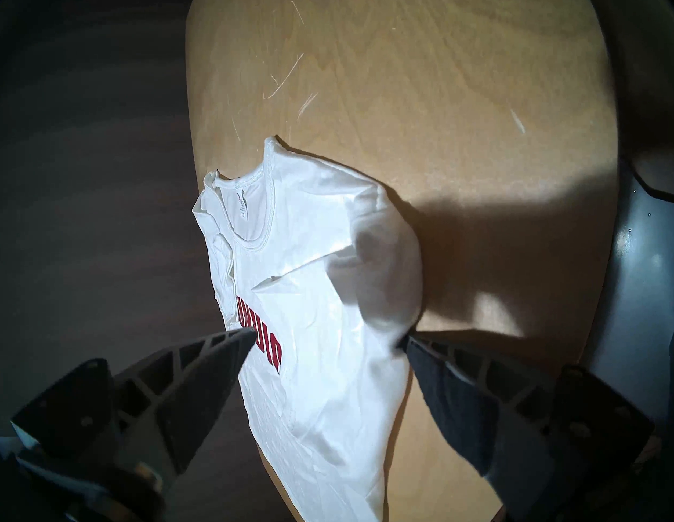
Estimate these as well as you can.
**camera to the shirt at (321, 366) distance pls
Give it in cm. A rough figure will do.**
18 centimeters

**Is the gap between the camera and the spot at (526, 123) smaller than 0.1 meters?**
yep

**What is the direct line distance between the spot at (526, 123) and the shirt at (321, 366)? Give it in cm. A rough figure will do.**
18 centimeters

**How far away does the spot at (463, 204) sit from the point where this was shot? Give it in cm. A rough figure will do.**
8 centimeters

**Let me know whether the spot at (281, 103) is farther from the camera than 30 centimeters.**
nope

